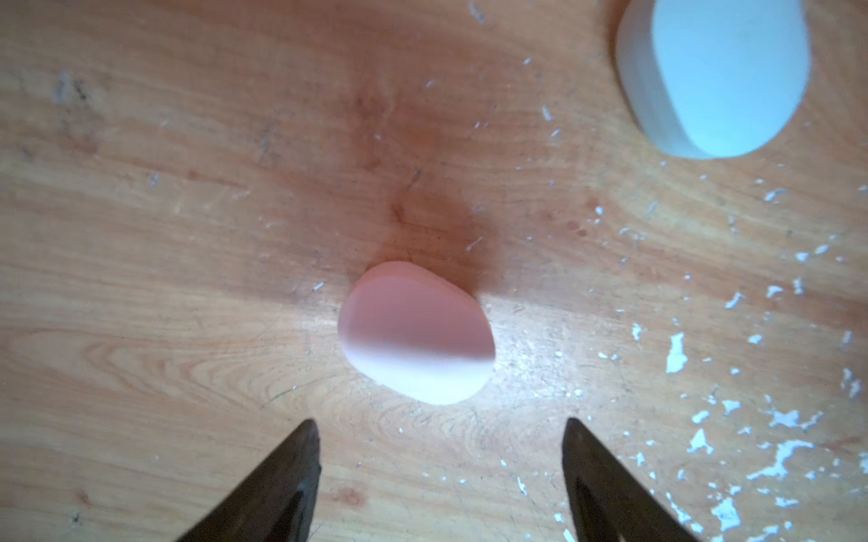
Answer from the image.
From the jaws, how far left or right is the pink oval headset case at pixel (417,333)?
0.8 centimeters to the left

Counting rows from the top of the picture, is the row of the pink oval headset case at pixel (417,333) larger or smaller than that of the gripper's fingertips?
Smaller

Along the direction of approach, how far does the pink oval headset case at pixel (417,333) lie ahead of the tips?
Approximately 2.3 centimeters

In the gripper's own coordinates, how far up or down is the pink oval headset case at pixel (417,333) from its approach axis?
1.8 centimeters up

